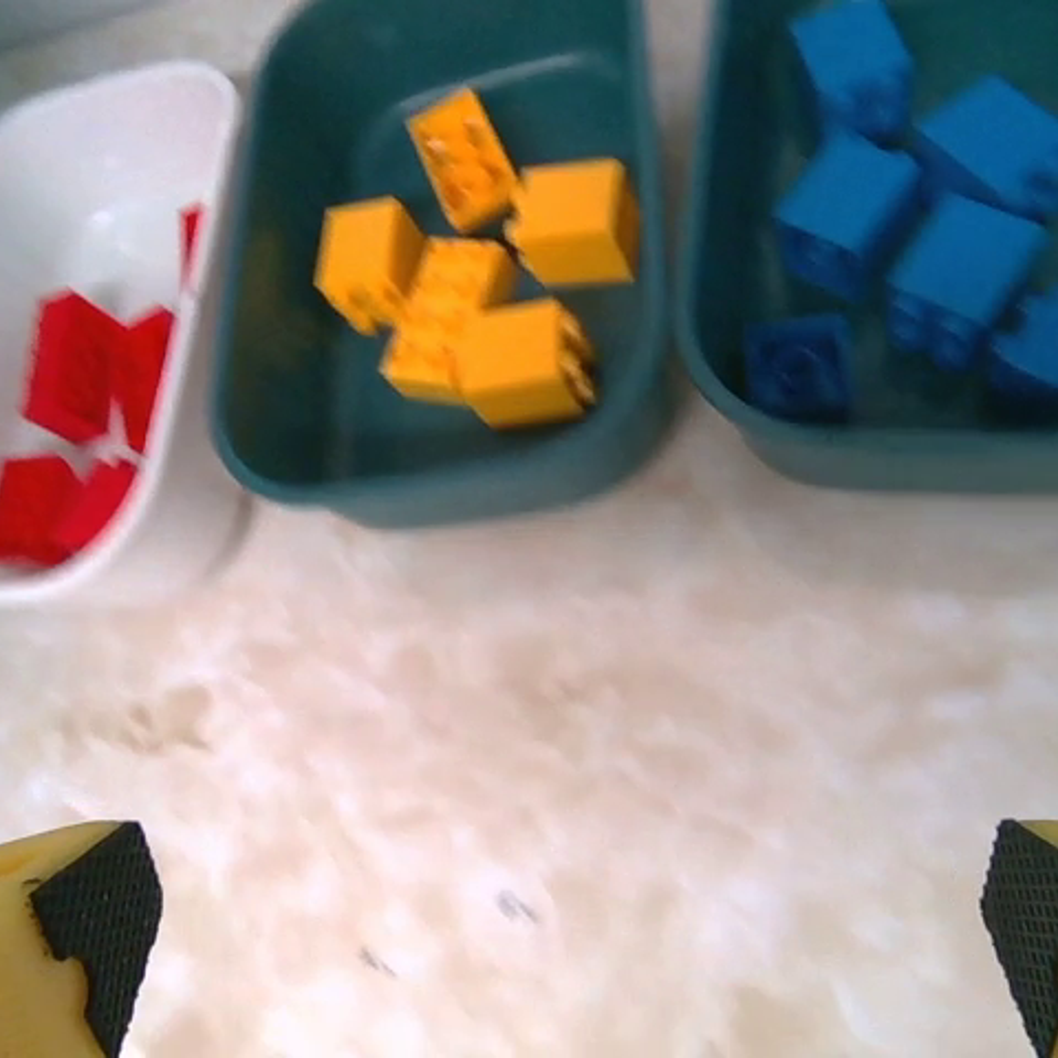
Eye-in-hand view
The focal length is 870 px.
If the small blue plastic brick at (968, 263) were slid straight toward the red lego at (36, 486), would it move right or left across the image?
Answer:
left
If y coordinates were measured upward from the bottom edge of the photo, which of the blue lego at (992, 148) or the red lego at (36, 486) would have the smaller y?
Answer:
the red lego
Which side of the red lego at (36, 486), right or left from the camera's view, can a gripper come in from sideways with no risk of bumping the blue lego at (992, 148)?
Answer:
left
Going by the picture, should the blue lego at (992, 148) be shifted right or left to make it more off-centre?
Answer:
right
If the photo were rotated 180 degrees, which side would the small blue plastic brick at (968, 263) end up on, right or left?
Answer:
left
